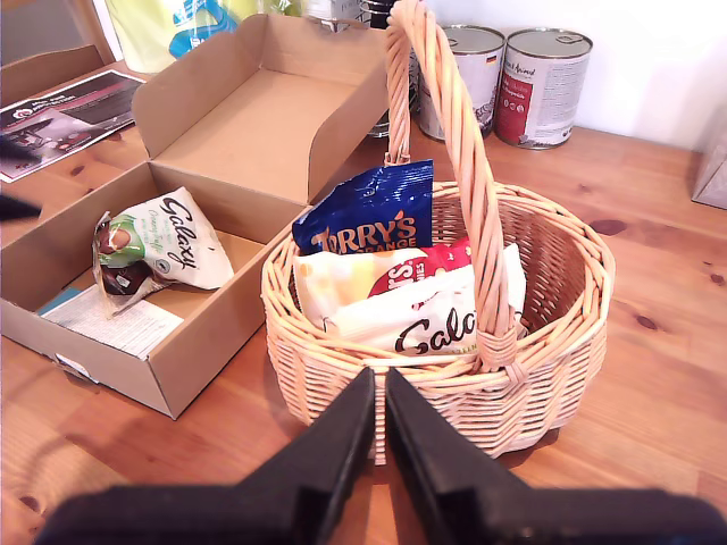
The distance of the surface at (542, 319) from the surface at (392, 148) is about 17.7 cm.
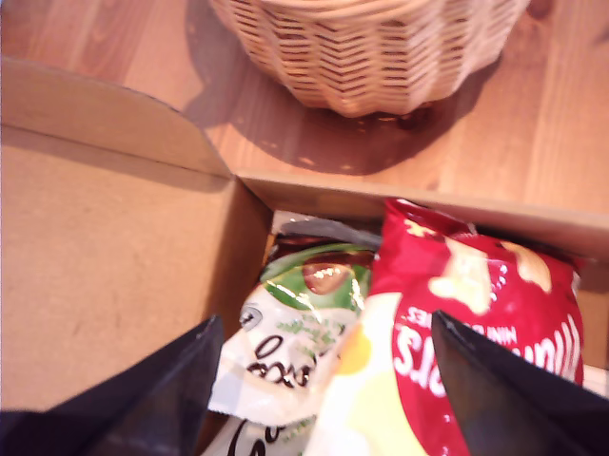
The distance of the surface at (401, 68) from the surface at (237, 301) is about 14.2 cm.
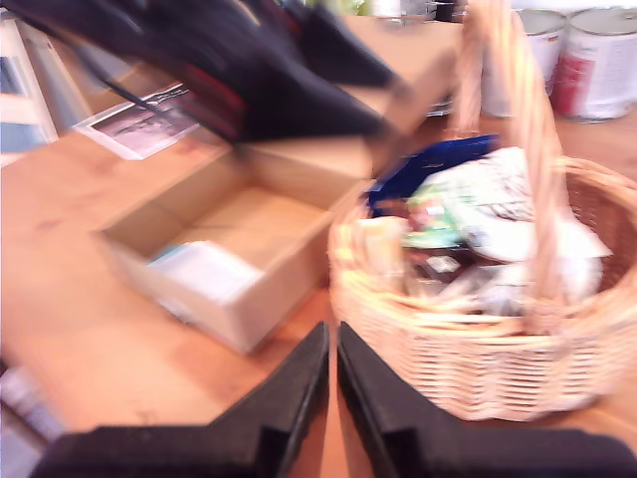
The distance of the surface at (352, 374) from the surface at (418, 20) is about 56.7 cm.
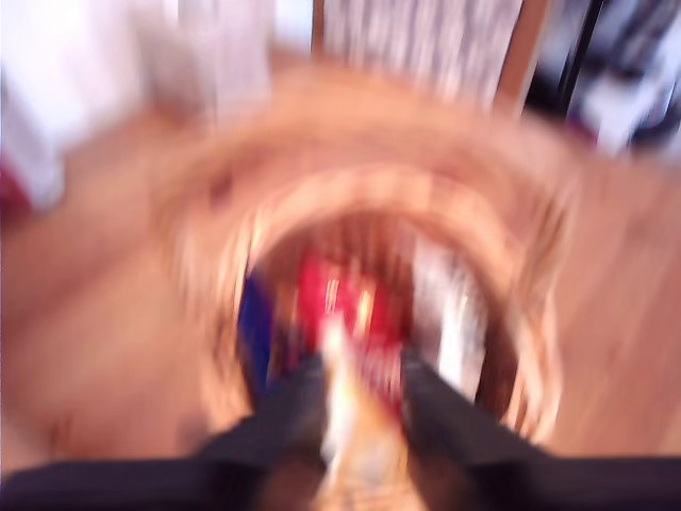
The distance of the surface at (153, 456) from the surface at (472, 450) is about 29.0 cm.
